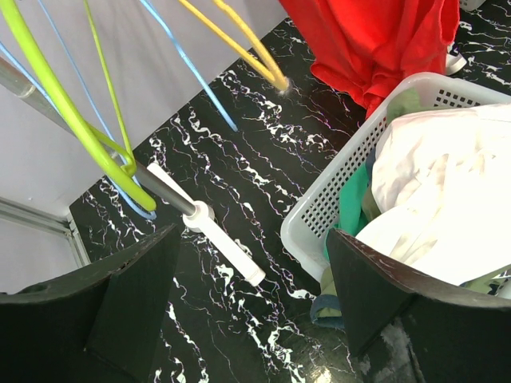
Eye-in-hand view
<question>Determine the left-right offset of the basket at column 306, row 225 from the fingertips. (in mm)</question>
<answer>Something like 76mm right.</answer>
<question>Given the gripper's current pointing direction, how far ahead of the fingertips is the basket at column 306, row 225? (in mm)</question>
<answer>That'd be 190mm.</answer>
